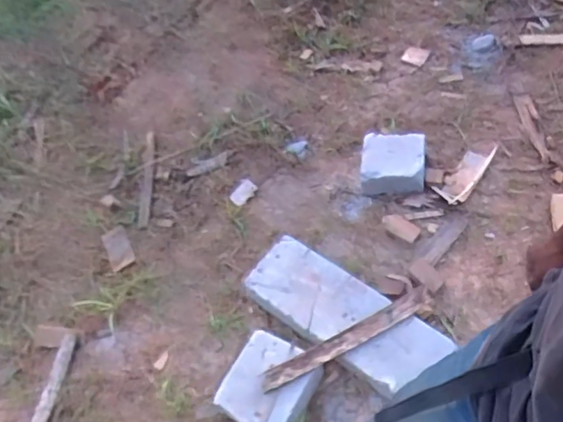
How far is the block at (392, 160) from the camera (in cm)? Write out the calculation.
Opposite edges: (360, 163), (425, 163)
True size ≈ 20.6 cm
Apparent size = 425 - 360 = 65 px
Focal length ≈ 560 px
Distance = focal length * true size / apparent size = 560 * 20.6 / 65 = 177.5 cm
